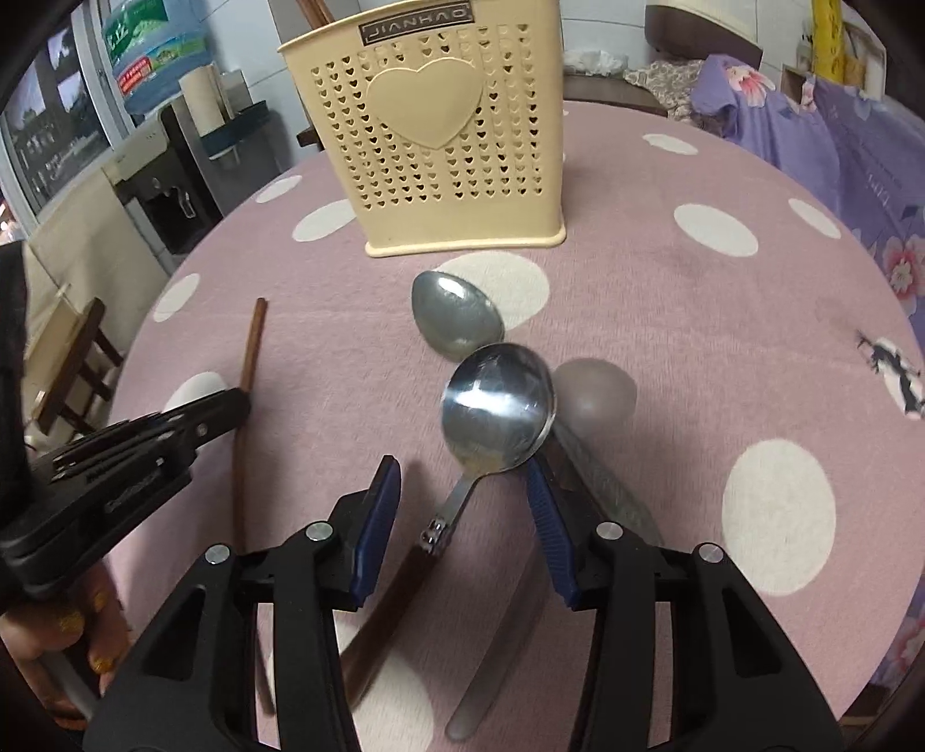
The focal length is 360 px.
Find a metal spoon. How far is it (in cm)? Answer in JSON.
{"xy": [457, 319], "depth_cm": 16.0}
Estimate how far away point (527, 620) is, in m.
0.096
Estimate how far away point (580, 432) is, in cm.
13.3
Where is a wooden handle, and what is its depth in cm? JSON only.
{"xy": [361, 662], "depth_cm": 9.2}
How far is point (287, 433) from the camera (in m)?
0.155
